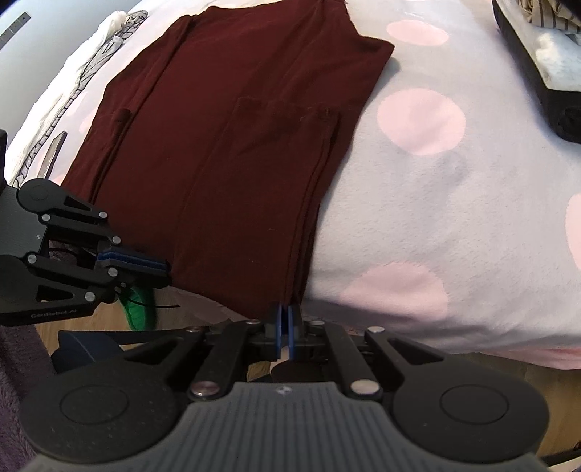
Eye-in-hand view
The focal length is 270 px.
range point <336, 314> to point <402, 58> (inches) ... 9
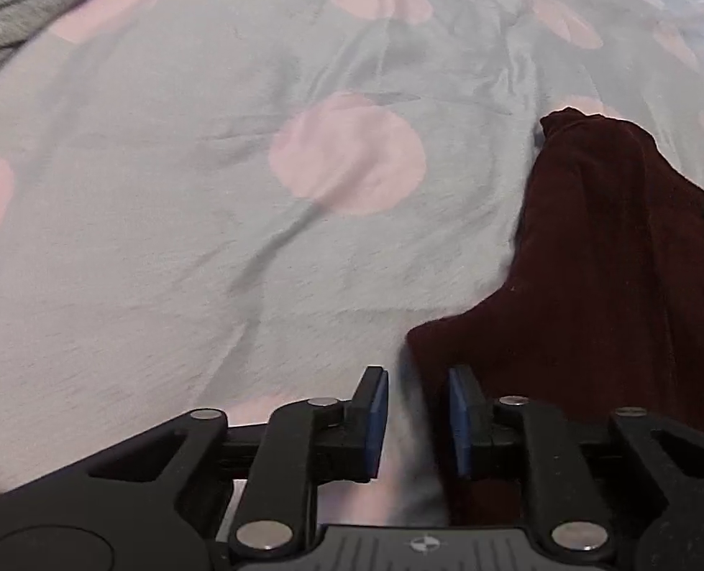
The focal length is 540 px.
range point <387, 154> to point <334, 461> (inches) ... 7
